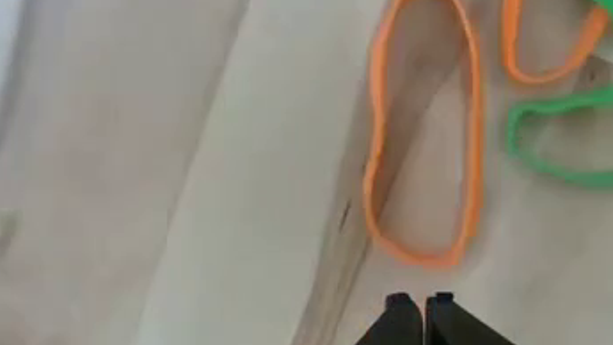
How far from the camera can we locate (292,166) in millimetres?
160

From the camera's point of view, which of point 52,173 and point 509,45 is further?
point 52,173

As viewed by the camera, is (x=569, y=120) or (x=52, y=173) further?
(x=52, y=173)

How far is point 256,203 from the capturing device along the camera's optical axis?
0.163 m

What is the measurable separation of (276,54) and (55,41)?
0.193 feet

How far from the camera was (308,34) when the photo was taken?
15.4 centimetres

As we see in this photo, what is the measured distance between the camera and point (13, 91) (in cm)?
16.7

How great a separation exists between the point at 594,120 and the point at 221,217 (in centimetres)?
10.5

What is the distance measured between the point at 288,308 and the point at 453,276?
4.9 cm

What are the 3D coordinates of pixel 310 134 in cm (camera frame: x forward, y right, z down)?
(15.8, 0.1, -1.0)

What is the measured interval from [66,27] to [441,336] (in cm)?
13.0

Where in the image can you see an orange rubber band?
(423,127)

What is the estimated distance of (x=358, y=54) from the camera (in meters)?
0.153

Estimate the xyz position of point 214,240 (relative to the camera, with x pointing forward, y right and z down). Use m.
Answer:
(0.167, -0.026, 0.020)

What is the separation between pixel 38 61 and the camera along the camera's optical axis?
0.541 ft

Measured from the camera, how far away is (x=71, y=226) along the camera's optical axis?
0.562 ft

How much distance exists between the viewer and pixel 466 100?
0.151 meters
